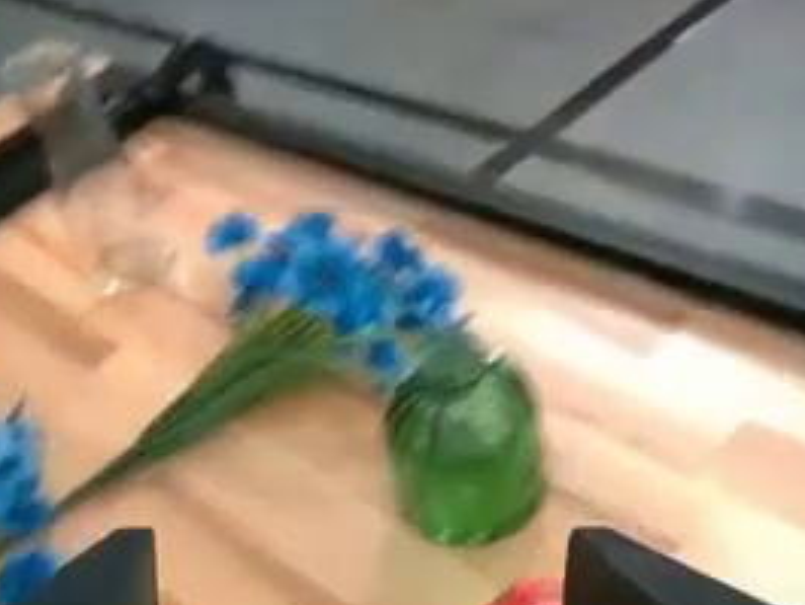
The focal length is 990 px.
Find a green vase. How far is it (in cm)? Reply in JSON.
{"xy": [463, 421], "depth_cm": 38.1}
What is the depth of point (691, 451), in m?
0.41
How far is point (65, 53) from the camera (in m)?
0.53
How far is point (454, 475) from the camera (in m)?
0.39
